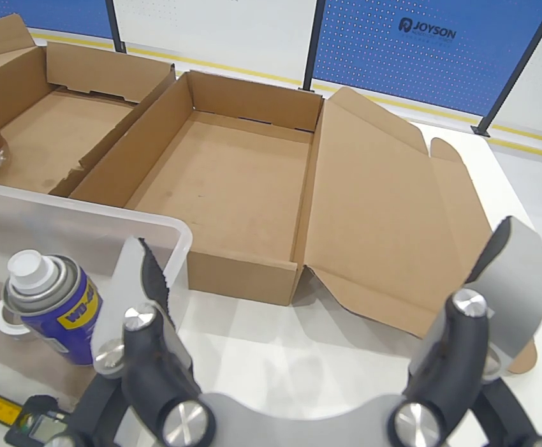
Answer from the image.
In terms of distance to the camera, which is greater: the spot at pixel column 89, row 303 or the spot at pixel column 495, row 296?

spot at pixel column 89, row 303

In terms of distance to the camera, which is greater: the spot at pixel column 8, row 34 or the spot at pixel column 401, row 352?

spot at pixel column 8, row 34

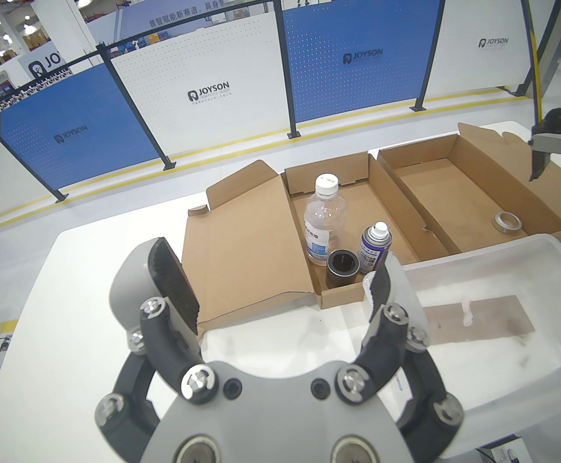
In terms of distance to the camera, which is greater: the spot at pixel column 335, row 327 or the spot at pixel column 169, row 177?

spot at pixel column 169, row 177

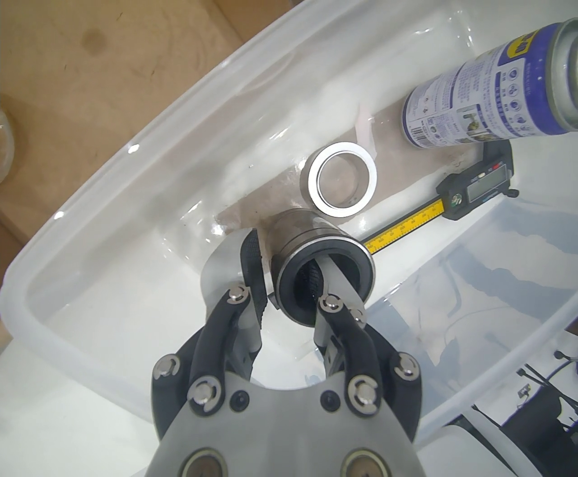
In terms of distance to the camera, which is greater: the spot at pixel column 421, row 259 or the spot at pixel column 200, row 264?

spot at pixel column 421, row 259

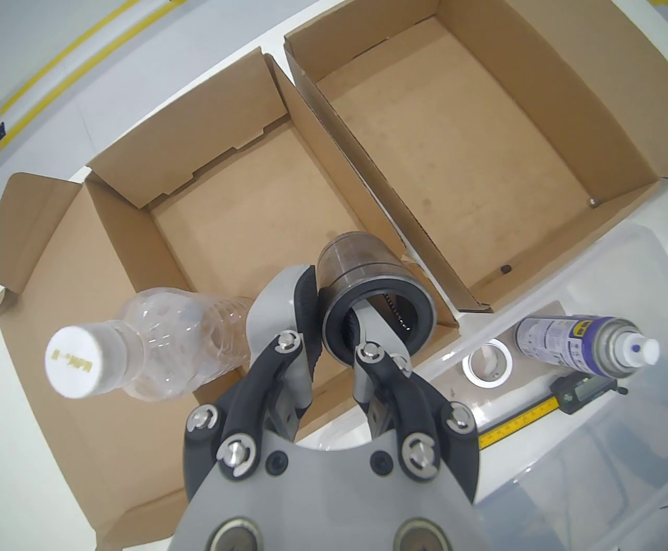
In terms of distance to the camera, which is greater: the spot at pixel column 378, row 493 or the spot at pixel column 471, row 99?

spot at pixel column 471, row 99

